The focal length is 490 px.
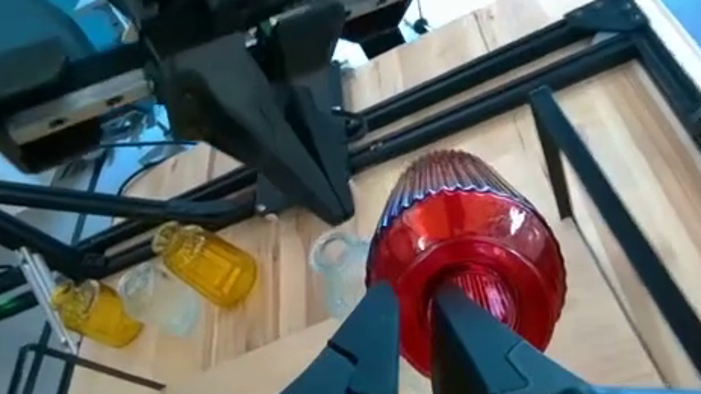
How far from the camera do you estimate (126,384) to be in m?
0.560

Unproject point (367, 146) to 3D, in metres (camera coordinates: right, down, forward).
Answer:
(0.020, -0.057, 0.564)

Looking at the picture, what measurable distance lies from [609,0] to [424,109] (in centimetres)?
21.3

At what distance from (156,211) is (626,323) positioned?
507 mm

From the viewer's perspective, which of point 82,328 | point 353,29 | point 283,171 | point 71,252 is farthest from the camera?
point 71,252

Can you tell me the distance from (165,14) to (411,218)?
4.62 inches

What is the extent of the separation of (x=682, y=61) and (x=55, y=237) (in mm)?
745

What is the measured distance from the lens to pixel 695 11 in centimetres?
151.3

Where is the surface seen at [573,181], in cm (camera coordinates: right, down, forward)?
(19.6, -1.4, 42.7)

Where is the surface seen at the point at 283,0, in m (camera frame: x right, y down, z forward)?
(-0.024, -0.072, 0.186)

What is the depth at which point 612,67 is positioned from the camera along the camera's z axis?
1.546 ft

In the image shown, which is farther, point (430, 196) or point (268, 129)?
point (268, 129)

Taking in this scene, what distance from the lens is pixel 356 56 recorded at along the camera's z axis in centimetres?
70.4

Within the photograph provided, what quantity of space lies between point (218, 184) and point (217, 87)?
1.660 ft

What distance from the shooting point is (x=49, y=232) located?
65.5 centimetres

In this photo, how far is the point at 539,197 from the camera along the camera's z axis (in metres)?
0.434

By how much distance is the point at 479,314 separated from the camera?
0.282 ft

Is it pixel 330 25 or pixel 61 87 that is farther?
pixel 330 25

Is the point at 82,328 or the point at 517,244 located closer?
the point at 517,244

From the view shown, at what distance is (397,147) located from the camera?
543 mm

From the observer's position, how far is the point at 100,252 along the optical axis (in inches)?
28.12

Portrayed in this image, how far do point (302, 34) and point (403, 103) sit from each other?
1.301 ft

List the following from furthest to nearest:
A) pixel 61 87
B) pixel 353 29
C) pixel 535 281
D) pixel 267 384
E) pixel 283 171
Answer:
pixel 267 384 > pixel 353 29 > pixel 283 171 > pixel 61 87 > pixel 535 281
